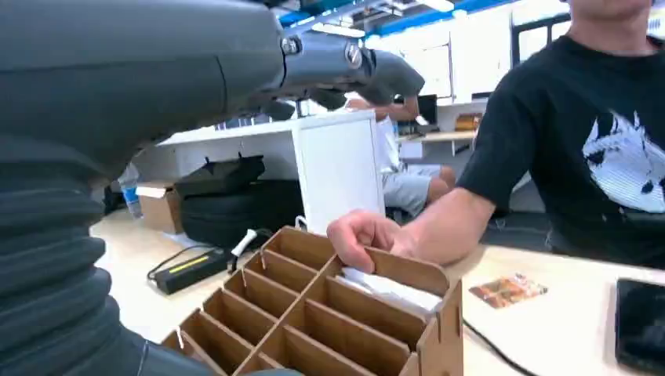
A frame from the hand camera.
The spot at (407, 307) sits 21.6 cm from the camera.
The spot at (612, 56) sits 50.6 cm from the camera.
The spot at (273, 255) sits 31.9 cm from the camera.
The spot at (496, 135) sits 55.3 cm from the camera.
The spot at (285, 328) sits 24.0 cm from the camera.
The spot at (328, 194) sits 54.3 cm from the camera.
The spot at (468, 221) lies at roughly 50.2 cm from the camera.
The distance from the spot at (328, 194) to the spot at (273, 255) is 23.5 cm.
